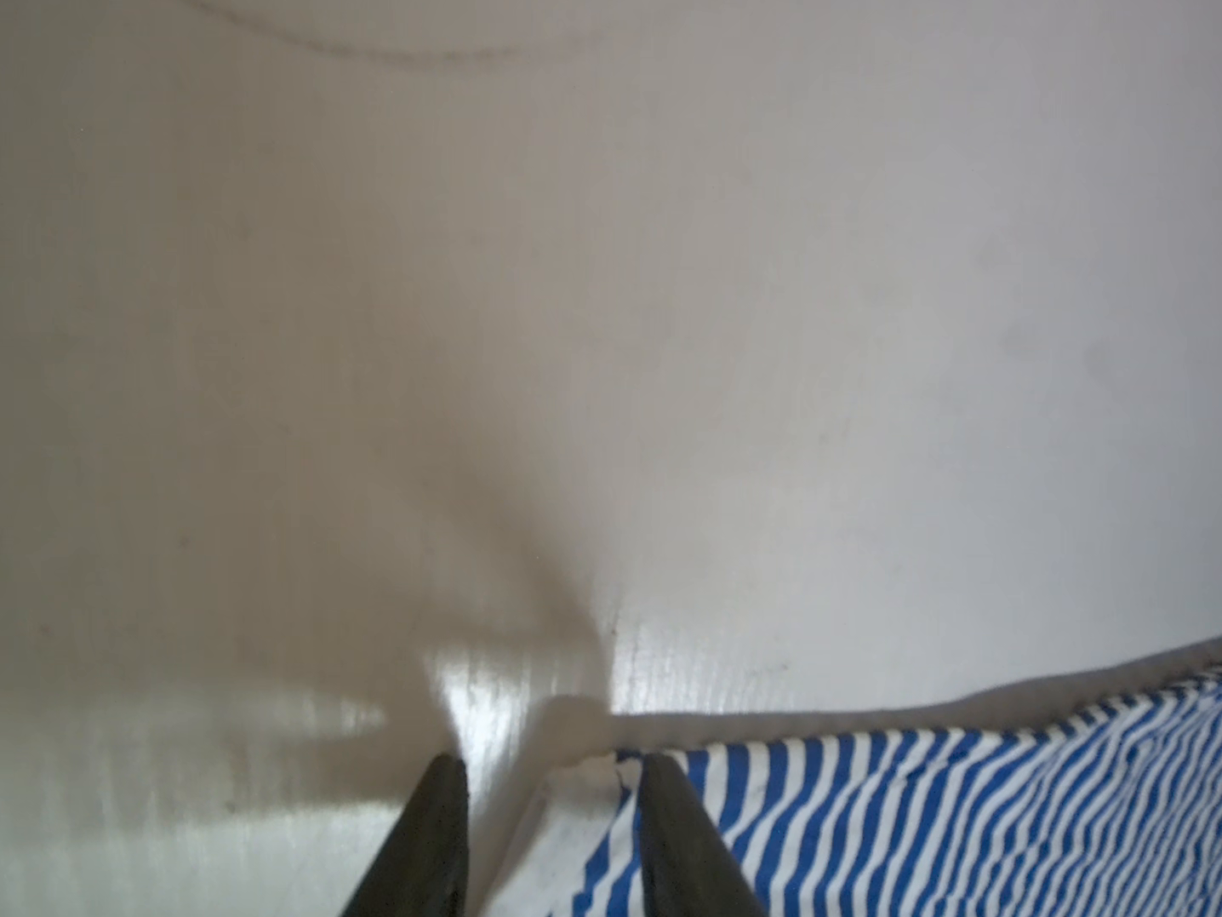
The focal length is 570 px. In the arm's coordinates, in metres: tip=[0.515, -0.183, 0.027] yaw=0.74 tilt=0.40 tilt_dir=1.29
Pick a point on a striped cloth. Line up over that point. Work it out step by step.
Striped cloth: pixel (1122, 843)
Going straight down, the gripper lands at: (535, 759)
Error right in the picture ≈ 0.197 m
Error up in the picture ≈ -0.085 m
Picture right, in the arm's axes = (cos(yaw), sin(yaw)) = (cos(0.74), sin(0.74)) = (0.738, 0.674)
Picture up, in the arm's axes = (-sin(yaw), cos(yaw)) = (-0.674, 0.738)
Move = error right * picture right + error up * picture up = 0.197 * (0.738, 0.674) + (-0.085) * (-0.674, 0.738) = (0.203, 0.070) m
Goal = tip + move = (0.515, -0.183) + (0.203, 0.070) = (0.718, -0.113) m
Length of the move = sqrt(0.203^2 + 0.070^2) = 0.215 m
Lined up before moving (within 0.02 m)? 0.215 >= 0.02, so no
